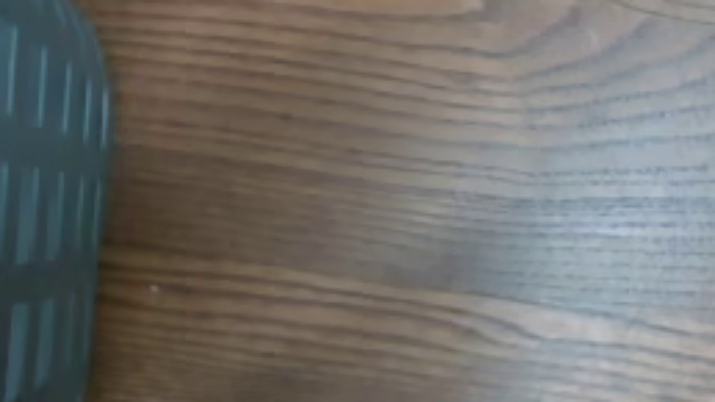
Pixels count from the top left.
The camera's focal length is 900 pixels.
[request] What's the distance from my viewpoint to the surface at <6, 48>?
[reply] ~229mm
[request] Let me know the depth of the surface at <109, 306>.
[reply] ~367mm
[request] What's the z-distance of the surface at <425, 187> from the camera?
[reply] ~359mm
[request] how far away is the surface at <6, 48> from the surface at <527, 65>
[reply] ~201mm
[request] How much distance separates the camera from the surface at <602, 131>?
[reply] ~354mm
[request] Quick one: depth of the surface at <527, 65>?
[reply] ~358mm
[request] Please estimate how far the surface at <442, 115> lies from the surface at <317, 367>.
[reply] ~111mm
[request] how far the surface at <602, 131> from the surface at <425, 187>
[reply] ~75mm
